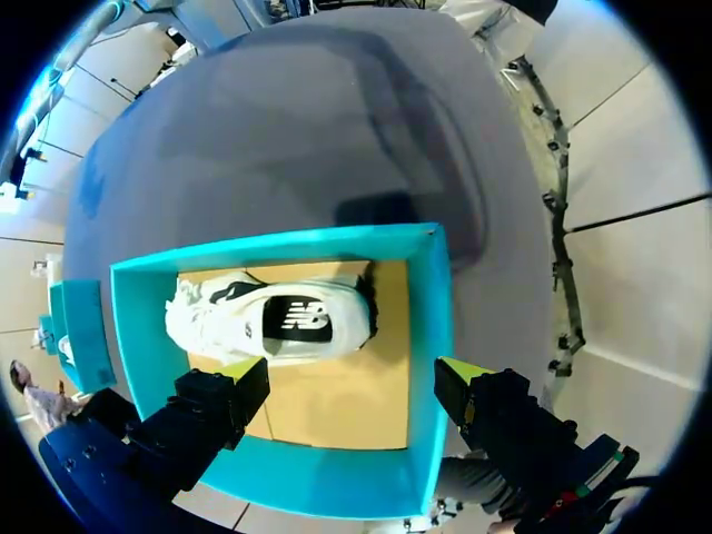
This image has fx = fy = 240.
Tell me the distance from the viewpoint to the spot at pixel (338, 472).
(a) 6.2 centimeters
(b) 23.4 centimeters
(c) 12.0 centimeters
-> b
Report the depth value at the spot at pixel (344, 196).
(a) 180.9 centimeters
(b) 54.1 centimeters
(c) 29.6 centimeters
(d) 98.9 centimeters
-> c
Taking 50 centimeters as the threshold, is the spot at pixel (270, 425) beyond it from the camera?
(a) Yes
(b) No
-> b
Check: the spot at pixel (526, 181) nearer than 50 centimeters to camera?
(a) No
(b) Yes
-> b
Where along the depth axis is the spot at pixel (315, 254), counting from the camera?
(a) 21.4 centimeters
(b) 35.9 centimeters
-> a
